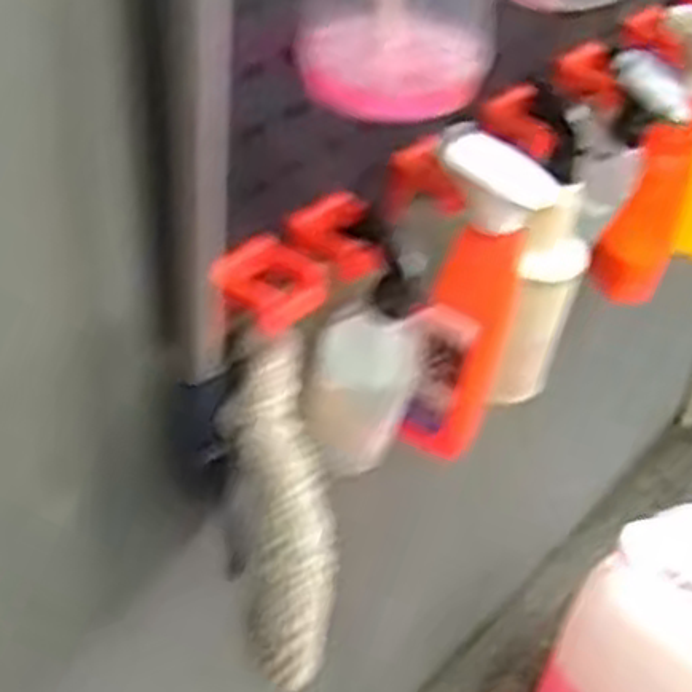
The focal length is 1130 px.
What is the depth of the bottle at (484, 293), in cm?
90.8
